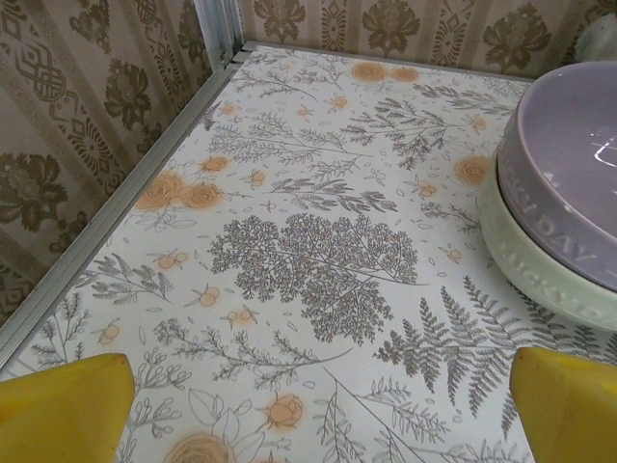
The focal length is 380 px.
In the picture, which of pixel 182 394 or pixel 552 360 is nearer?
pixel 552 360

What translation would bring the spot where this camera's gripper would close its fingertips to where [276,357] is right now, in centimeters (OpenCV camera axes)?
(-2.4, 4.5, 14.4)

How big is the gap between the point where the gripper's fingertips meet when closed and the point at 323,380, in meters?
0.146

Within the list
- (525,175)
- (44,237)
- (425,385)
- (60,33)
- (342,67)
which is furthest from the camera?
(342,67)

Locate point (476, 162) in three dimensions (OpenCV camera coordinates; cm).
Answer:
(14.8, -6.2, 33.5)

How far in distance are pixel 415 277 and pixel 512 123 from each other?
0.117m

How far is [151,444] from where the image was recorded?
0.692 ft

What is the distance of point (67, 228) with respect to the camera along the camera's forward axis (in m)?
0.350

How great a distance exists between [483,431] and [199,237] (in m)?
0.231

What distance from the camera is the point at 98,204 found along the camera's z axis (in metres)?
0.381

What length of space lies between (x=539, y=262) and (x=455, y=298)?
0.069 metres

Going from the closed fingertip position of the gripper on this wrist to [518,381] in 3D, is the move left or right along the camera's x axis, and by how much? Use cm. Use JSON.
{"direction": "right", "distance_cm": 4.8}

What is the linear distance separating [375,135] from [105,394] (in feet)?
1.060

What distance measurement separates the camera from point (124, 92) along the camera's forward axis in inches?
14.99

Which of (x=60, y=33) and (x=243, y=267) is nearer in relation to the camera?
(x=243, y=267)

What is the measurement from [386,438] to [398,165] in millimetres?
219

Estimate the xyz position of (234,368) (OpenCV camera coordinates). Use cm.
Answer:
(-4.8, 8.6, 23.5)

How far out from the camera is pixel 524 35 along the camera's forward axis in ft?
1.342

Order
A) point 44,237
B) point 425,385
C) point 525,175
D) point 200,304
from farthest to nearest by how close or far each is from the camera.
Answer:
point 44,237 → point 200,304 → point 425,385 → point 525,175

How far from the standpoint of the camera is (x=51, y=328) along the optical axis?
25.4 cm

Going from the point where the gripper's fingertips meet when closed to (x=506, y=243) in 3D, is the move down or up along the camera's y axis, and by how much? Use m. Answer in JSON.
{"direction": "up", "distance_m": 0.028}

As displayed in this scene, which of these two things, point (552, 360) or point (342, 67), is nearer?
point (552, 360)

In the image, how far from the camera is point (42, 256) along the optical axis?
332mm

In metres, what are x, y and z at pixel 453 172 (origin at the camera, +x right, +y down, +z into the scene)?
(0.124, -0.053, 0.328)

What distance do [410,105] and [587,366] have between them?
34.9 cm

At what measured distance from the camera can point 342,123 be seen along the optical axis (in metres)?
0.373

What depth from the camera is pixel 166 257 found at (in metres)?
0.286
